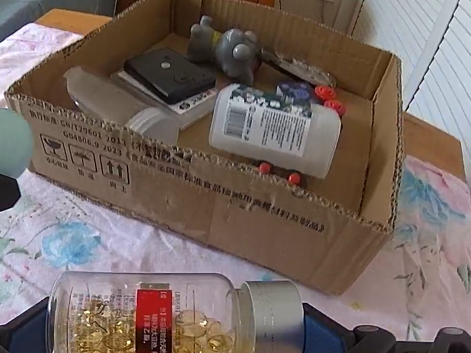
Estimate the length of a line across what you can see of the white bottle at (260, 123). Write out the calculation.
Real span ≈ 8.2 cm
Edges: (213, 111), (337, 144)
Apparent span = sqrt((337 - 213)^2 + (144 - 111)^2) = 128 px
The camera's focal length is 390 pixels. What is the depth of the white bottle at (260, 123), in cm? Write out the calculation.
Distance = focal length * real span / apparent span = 390 * 8.2 / 128 = 25.0 cm
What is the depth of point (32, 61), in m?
0.387
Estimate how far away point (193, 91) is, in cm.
30.7
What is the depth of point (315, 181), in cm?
27.8
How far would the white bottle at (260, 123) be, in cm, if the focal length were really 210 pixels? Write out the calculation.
Distance = focal length * real span / apparent span = 210 * 8.2 / 128 = 13.5 cm
